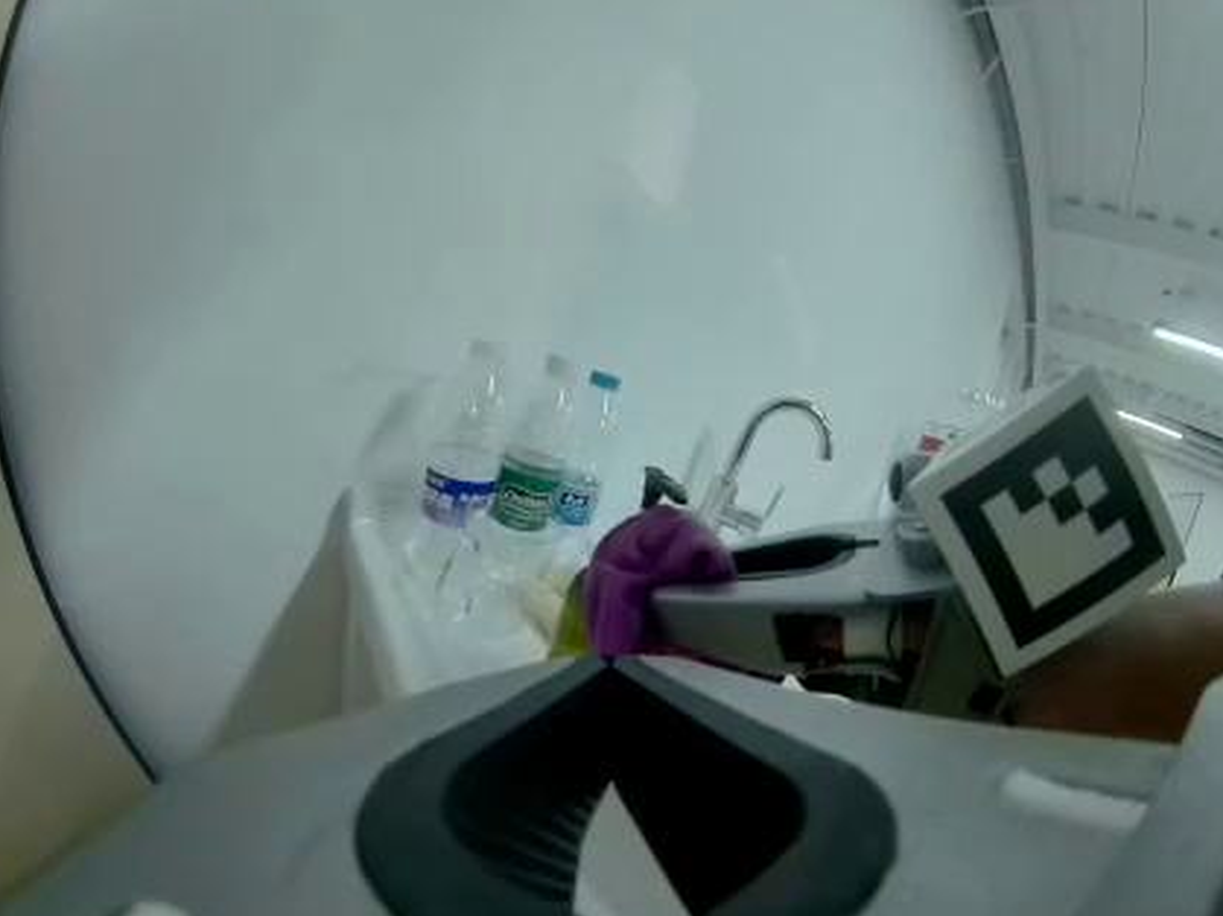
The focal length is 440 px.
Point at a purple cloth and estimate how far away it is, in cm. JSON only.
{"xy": [652, 552], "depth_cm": 19.8}
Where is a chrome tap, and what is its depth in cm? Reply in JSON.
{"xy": [719, 509], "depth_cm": 65.4}
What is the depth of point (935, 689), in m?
0.105
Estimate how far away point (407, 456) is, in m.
0.423
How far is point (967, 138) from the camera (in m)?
1.137
